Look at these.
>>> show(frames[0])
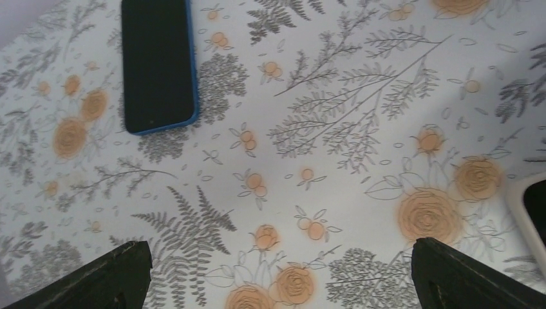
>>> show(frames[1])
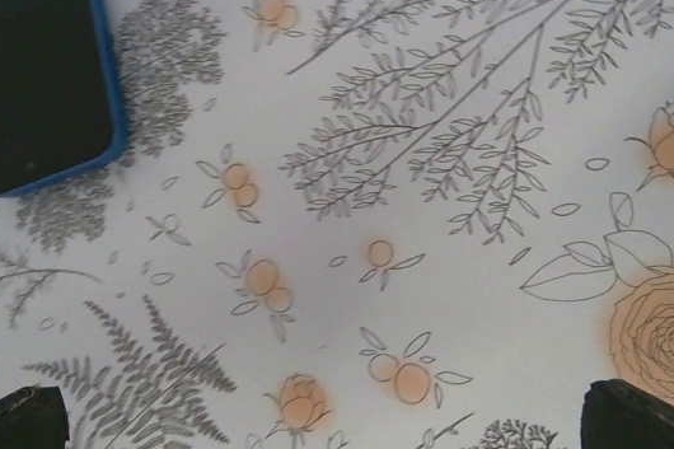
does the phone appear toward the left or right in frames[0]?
Left

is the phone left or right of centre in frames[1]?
Left

